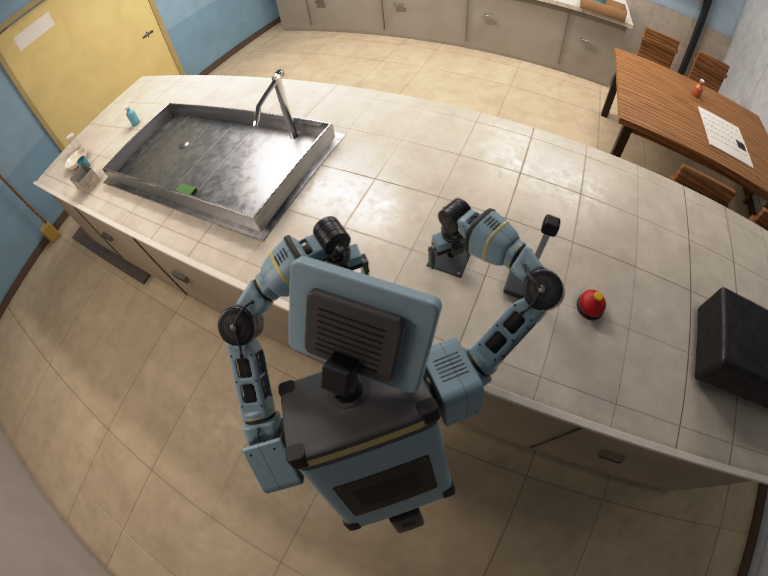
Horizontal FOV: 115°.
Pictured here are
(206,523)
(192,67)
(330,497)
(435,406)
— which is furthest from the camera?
(192,67)

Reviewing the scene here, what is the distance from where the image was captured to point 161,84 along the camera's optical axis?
2.502 metres

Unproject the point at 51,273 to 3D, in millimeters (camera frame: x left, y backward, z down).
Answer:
(3315, -2788, -145)

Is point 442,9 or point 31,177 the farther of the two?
point 442,9

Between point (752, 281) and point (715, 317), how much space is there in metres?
0.614

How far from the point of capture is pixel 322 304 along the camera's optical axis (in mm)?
732

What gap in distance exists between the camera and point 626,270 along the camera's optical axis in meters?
1.342

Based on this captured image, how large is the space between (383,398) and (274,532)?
5.049 feet

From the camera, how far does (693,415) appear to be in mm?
1026

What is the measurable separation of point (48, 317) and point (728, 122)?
6.224 meters

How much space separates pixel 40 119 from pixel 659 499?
19.221ft

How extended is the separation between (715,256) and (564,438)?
1139mm

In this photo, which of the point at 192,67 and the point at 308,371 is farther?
the point at 192,67

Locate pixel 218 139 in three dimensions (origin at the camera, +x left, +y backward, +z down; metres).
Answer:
(0.950, -1.937, -0.852)

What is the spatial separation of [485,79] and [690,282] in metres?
3.200

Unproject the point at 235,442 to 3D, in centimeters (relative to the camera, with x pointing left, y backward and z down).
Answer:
(86.8, -199.1, 90.3)

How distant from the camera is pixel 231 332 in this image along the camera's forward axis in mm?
841

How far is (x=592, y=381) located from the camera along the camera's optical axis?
3.761ft

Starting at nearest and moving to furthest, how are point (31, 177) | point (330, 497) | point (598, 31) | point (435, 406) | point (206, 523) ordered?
point (435, 406), point (330, 497), point (206, 523), point (31, 177), point (598, 31)

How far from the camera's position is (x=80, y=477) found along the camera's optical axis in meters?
1.856

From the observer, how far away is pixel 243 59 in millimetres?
4343

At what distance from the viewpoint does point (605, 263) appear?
136.6 centimetres

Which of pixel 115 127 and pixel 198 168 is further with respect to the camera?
pixel 115 127
